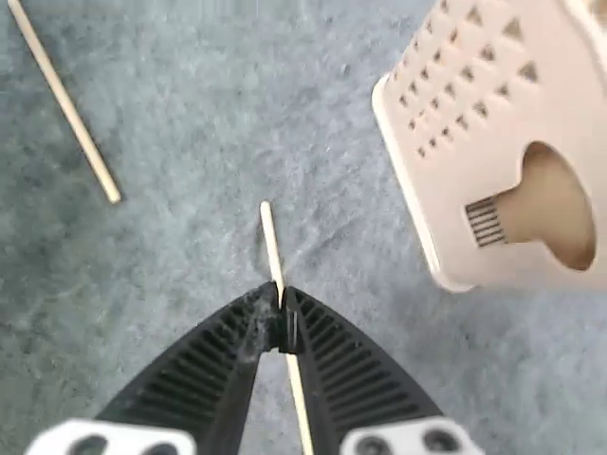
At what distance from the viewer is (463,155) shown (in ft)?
0.66

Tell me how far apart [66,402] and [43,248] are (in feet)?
0.27

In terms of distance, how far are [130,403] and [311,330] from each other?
0.152 feet

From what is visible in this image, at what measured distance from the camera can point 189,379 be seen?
90 millimetres

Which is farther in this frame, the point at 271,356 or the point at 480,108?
the point at 271,356

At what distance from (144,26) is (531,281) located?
25.2cm

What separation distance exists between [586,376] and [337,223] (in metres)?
0.19

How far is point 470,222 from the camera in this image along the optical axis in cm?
21.4

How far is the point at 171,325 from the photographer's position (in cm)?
24.0

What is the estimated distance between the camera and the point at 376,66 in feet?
0.91

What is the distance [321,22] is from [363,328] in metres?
0.19

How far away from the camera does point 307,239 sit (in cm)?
25.7

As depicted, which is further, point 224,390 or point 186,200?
point 186,200

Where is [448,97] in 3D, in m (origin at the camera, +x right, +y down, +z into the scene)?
(0.063, -0.061, 0.199)

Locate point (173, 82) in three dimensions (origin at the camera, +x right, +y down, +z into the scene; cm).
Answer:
(-8.3, -8.6, 25.5)

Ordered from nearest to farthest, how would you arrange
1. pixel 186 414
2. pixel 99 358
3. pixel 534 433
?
pixel 186 414 < pixel 99 358 < pixel 534 433

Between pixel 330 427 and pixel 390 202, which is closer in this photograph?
pixel 330 427

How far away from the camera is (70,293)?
0.767ft

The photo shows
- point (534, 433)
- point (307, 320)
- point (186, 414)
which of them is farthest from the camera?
point (534, 433)

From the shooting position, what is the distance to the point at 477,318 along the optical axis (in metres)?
0.27

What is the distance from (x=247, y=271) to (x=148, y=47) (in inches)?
5.71

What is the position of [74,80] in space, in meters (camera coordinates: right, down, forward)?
(-0.137, -0.085, 0.246)

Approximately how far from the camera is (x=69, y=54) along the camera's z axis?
24.7cm
